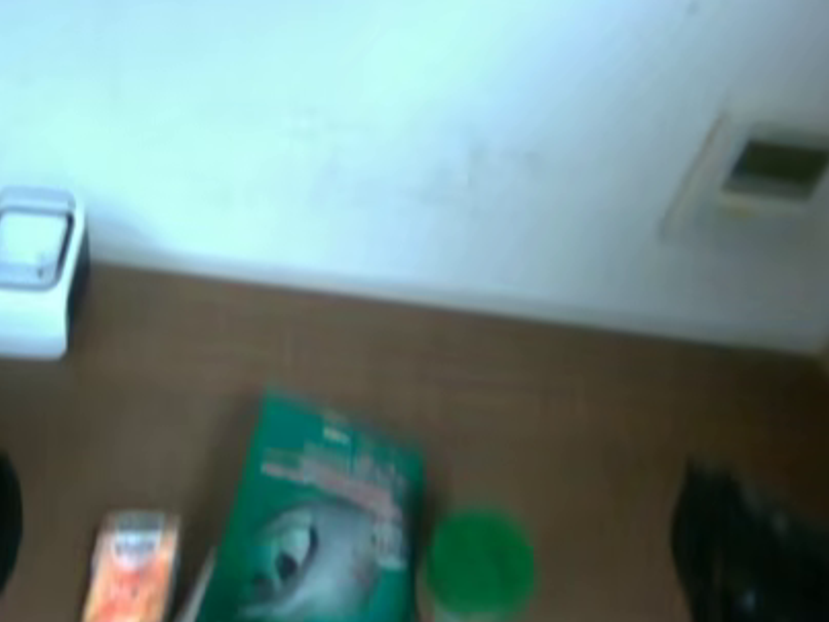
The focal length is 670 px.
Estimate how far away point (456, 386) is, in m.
0.625
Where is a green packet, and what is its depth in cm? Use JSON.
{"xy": [310, 569], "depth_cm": 41.2}
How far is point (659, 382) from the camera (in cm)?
65.9
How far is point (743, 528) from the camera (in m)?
0.077
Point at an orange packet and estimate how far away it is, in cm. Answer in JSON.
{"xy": [134, 565], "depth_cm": 43.7}
